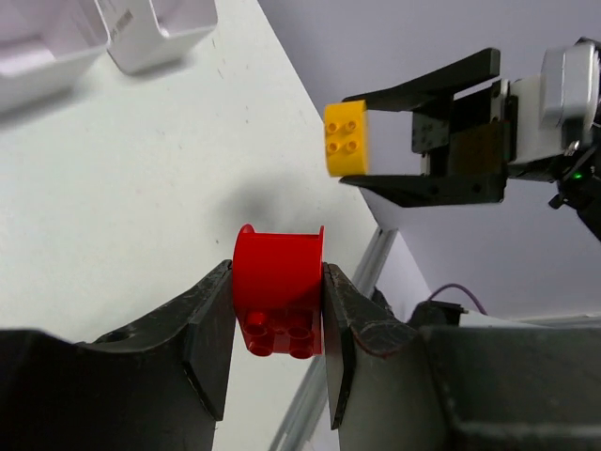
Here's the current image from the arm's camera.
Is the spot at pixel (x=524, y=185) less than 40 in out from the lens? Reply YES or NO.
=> YES
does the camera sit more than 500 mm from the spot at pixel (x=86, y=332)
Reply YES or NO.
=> NO
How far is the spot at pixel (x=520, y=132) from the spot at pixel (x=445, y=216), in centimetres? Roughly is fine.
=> They're about 49 cm apart.
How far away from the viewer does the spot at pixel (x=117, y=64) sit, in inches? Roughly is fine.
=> Approximately 14 in.
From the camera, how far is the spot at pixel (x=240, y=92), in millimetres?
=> That's 506 mm.
